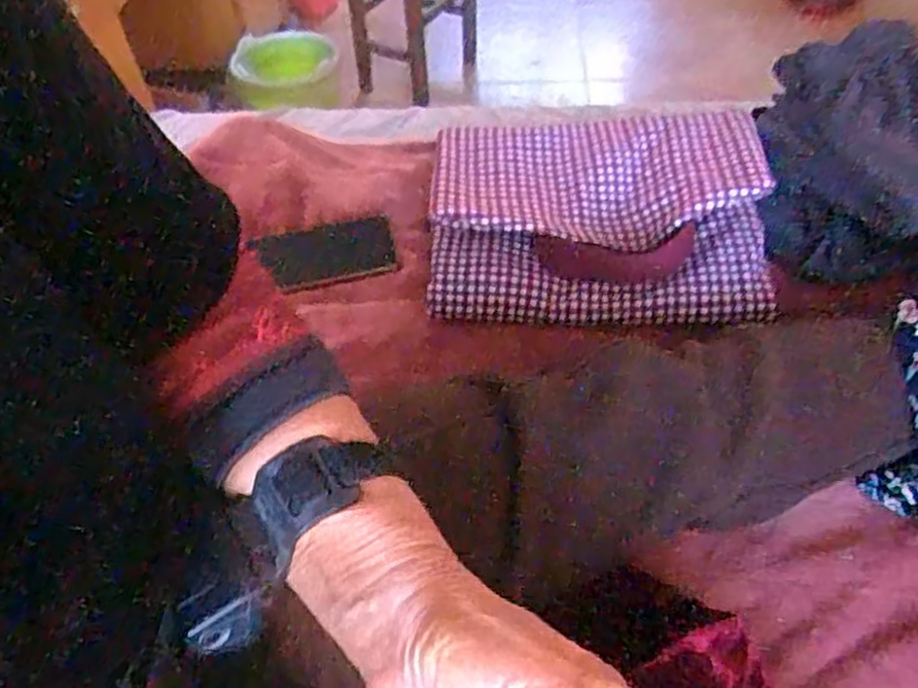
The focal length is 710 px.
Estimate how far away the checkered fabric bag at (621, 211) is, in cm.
69.4
